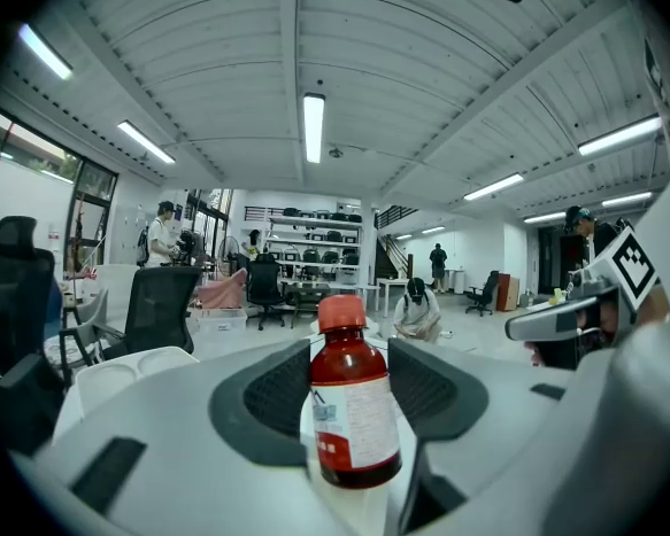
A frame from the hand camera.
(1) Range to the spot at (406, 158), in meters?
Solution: 2.268 m.
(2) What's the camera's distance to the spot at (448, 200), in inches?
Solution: 150.3 in.
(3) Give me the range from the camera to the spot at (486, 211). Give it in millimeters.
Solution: 3829 mm.
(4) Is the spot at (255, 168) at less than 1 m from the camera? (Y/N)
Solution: N.
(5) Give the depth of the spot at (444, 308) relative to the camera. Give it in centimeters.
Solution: 397.3 cm.
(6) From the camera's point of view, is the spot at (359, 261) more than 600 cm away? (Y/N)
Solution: N.
